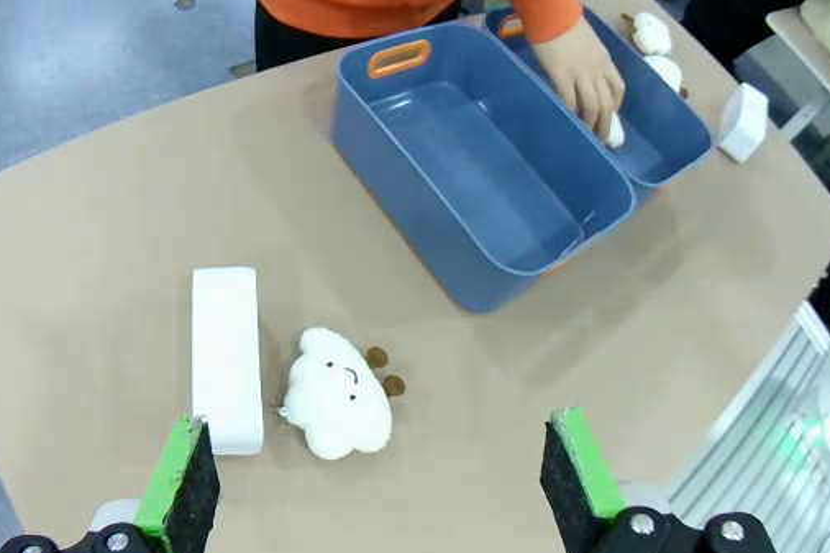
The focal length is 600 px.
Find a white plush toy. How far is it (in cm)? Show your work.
Position in the image: (337, 401)
Endpoints: (299, 360), (377, 450)
Size in pixels = √((377 − 299)² + (450 − 360)²) = 119 px
Physical size ≈ 9.2 cm
Depth = focal length × physical size ÷ size in pixels = 600 × 9.2 ÷ 119 = 46.4 cm
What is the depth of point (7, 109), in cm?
156.4
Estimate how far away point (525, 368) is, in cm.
53.5
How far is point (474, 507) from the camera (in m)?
0.462
